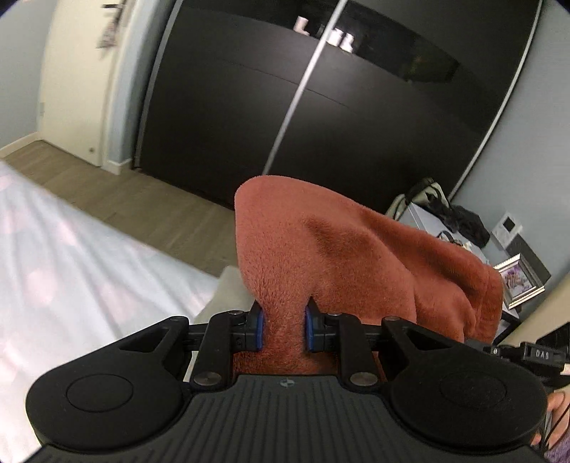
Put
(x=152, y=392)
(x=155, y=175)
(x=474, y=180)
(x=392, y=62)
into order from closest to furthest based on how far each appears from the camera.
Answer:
1. (x=152, y=392)
2. (x=392, y=62)
3. (x=474, y=180)
4. (x=155, y=175)

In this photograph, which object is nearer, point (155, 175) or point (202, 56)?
point (202, 56)

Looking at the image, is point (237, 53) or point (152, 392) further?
point (237, 53)

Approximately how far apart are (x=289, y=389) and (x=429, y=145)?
1.287 metres

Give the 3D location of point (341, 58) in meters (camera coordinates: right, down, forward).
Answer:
(0.229, -0.761, 0.923)

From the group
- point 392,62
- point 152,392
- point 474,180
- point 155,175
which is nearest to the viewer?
point 152,392

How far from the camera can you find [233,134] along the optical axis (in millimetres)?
1215

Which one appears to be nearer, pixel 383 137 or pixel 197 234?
pixel 383 137

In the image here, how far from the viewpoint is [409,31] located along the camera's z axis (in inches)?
31.91

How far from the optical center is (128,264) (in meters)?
0.411

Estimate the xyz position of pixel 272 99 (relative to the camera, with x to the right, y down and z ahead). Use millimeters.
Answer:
(-68, -625, 1084)

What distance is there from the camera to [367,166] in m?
1.180

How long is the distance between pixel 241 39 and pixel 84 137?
1.158 m

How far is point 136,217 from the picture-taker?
1196 millimetres

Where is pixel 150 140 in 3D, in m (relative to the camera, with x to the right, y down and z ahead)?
(-0.790, -0.561, 1.309)

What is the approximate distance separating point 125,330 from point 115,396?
1.157 ft

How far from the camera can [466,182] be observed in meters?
1.167

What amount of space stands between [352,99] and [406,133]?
29.1 cm

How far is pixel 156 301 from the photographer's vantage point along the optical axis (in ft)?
1.270

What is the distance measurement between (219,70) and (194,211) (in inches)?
30.01

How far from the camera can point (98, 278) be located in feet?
1.180

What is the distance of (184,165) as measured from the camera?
136.4 cm

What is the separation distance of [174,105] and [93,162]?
2.387 ft
